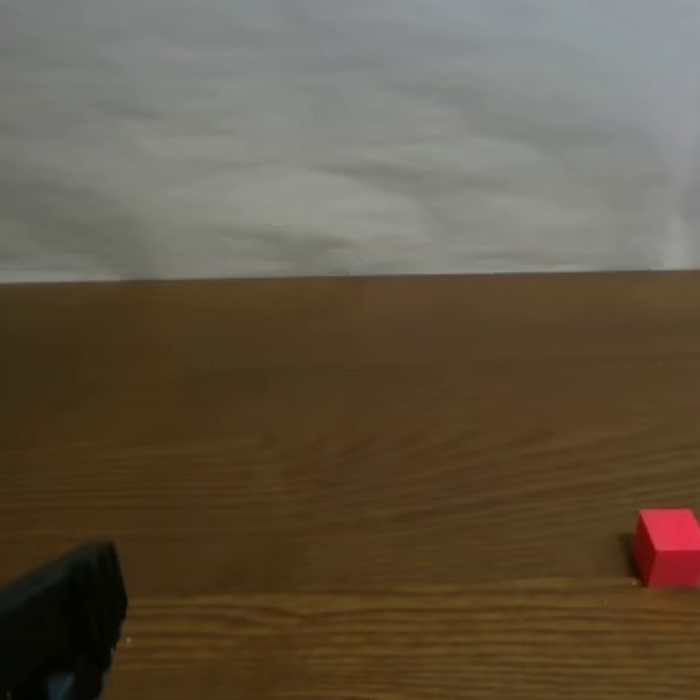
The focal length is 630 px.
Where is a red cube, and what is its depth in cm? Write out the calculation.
Location: (671, 543)
Opposite edges: (671, 510), (671, 586)
Apparent span = 586 − 510 = 76 px
True span ≈ 3.6 cm
Depth = focal length × true span ÷ apparent span = 630 × 3.6 ÷ 76 = 29.8 cm
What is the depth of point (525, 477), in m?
0.377
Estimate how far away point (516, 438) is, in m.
0.412
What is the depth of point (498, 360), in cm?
49.7
